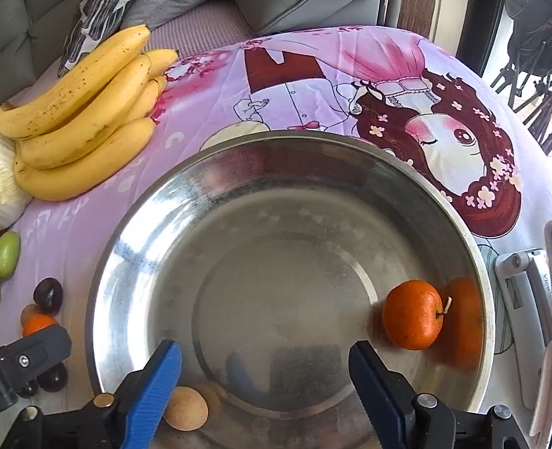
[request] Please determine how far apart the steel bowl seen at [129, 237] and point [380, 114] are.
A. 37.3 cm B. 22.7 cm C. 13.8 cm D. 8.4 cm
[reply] B.
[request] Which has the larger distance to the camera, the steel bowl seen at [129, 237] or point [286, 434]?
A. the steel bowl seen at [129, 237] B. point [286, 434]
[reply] A.
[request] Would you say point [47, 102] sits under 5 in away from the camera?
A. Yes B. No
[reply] B.
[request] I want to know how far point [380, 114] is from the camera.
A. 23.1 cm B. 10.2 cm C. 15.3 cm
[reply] A.
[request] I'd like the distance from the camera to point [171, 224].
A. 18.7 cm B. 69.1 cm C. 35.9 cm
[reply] A.
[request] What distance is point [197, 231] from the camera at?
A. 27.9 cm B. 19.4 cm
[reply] B.
